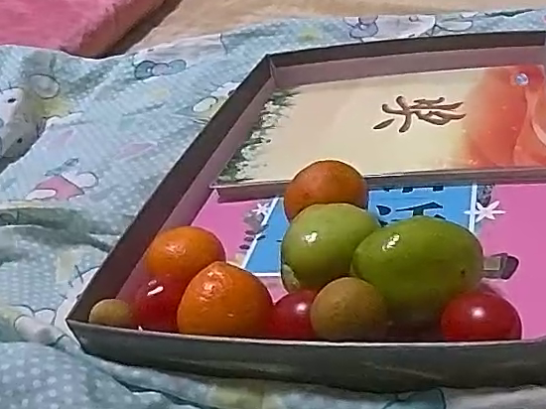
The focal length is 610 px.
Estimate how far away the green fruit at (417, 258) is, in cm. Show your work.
Actual size ≈ 3.6 cm
Opposite edges: (389, 224), (450, 298)
Apparent size = √((450 − 389)² + (298 − 224)²) = 96 px
Distance = focal length × actual size ÷ apparent size = 610 × 3.6 ÷ 96 = 22.9 cm
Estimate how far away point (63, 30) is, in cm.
60.1
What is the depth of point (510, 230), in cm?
28.8
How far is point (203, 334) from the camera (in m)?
0.236
